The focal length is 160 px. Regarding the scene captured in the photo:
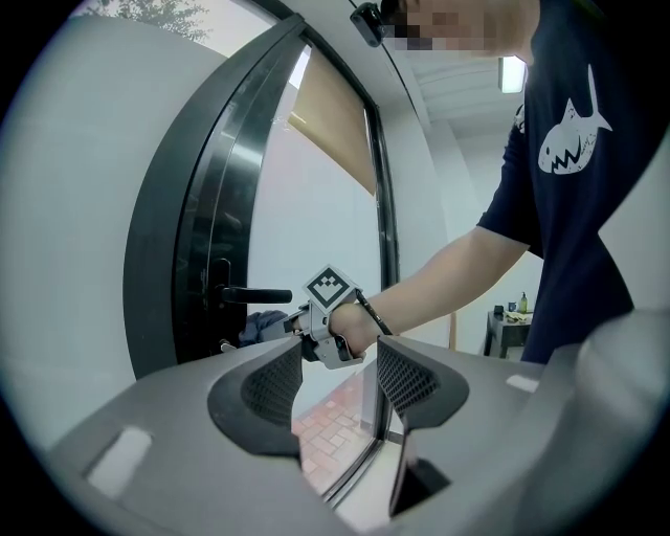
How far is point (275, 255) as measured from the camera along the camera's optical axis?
0.333 m

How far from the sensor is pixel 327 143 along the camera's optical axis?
47.9cm

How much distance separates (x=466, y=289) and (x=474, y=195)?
128.8cm

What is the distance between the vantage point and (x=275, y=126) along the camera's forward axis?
0.322m

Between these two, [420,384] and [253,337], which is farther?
[253,337]

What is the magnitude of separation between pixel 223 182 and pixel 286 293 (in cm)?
22.7

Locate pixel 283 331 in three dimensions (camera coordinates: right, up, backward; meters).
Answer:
(-0.090, -0.110, -0.244)

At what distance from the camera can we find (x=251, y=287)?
0.929ft

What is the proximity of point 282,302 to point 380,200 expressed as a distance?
782 mm

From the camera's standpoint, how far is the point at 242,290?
0.221 meters

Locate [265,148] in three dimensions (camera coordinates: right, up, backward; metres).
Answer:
(-0.167, 0.272, -0.299)

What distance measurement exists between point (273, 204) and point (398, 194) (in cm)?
78.3

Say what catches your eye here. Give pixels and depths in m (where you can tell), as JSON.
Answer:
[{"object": "dark table", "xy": [511, 325]}, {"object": "handle", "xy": [255, 297], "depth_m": 0.233}, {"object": "cloth", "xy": [264, 325], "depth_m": 0.258}]

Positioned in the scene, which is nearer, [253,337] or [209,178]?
[209,178]

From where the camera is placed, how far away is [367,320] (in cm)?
23.4

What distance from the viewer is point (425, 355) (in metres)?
0.072

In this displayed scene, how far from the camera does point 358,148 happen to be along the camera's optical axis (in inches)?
26.38

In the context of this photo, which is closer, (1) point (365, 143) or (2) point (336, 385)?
(2) point (336, 385)
